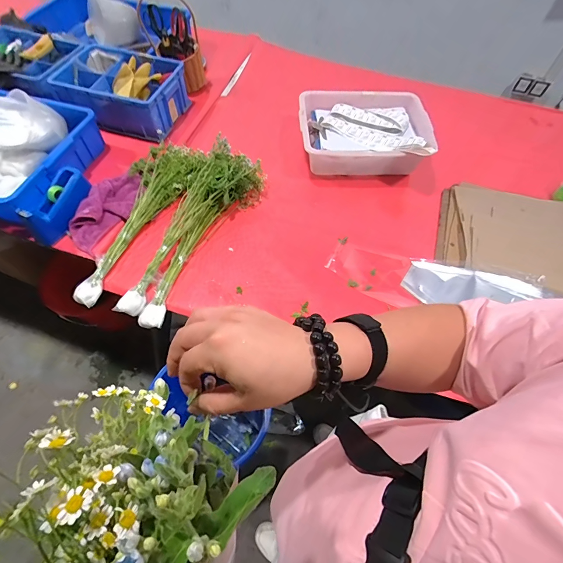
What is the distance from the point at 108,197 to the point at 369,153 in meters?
0.772

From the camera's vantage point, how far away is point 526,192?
1272mm

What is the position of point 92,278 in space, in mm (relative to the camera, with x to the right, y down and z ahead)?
(-469, -8, 815)

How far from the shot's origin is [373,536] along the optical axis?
0.890 ft

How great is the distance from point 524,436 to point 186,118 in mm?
1296

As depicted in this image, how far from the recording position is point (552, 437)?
8.06 inches

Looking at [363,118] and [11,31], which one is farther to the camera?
[11,31]

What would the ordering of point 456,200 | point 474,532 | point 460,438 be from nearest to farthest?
point 474,532
point 460,438
point 456,200

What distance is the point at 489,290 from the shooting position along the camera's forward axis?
32.48 inches

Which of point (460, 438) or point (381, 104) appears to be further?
point (381, 104)

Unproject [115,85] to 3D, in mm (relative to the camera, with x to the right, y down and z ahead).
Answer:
(-541, -638, 1068)

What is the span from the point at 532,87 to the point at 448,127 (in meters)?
1.685

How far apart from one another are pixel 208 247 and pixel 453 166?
2.813 ft

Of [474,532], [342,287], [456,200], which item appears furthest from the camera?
[456,200]

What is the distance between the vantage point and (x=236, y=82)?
4.169 ft

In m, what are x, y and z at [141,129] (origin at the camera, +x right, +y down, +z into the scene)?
(-0.461, -0.500, 1.081)

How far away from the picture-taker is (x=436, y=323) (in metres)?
0.337

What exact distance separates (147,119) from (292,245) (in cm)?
61.6

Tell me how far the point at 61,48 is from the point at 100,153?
0.475m

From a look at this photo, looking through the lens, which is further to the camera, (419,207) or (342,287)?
(419,207)

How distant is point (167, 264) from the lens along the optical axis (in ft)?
2.888

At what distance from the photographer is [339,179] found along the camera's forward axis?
1080mm

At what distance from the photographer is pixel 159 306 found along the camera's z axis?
787mm
